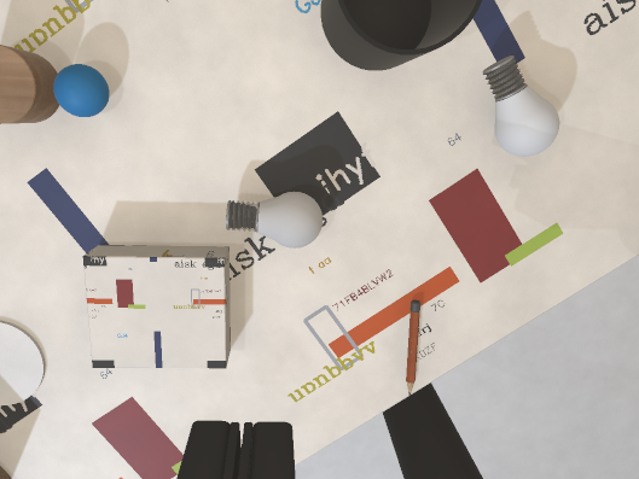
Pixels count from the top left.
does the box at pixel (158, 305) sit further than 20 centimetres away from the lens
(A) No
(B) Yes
B
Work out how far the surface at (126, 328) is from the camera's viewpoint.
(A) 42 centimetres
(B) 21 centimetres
A
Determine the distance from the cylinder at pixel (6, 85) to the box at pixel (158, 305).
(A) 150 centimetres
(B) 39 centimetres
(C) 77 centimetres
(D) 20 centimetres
D
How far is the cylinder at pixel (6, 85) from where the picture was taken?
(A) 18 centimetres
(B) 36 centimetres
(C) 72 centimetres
B
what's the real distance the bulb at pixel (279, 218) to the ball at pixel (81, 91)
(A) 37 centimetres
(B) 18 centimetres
B
